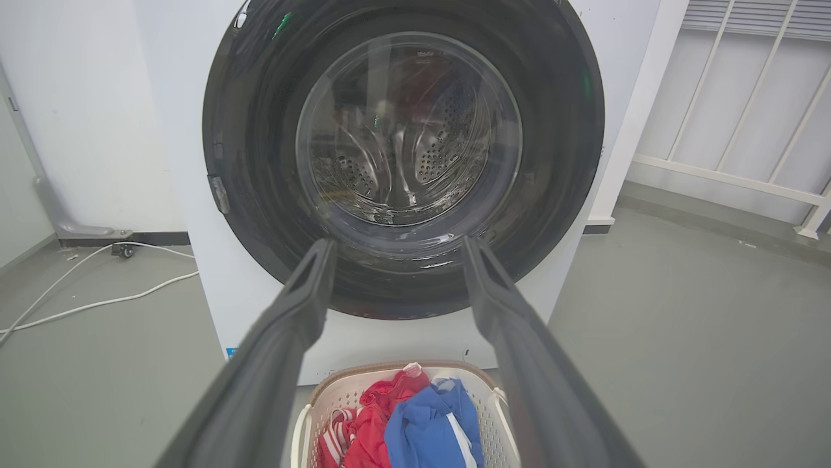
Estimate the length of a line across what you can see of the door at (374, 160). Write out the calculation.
Physical size ≈ 47.8 cm
Endpoints: (205, 160), (597, 160)
Apparent size = 597 - 205 = 392 px
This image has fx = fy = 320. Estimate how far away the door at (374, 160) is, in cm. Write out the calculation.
Depth = focal length × physical size / apparent size = 320 × 47.8 / 392 = 39.0 cm
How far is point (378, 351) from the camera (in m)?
0.596
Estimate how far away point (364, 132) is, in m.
0.439
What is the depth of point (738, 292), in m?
1.003
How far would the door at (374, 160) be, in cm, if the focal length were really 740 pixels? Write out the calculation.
Depth = focal length × physical size / apparent size = 740 × 47.8 / 392 = 90.2 cm
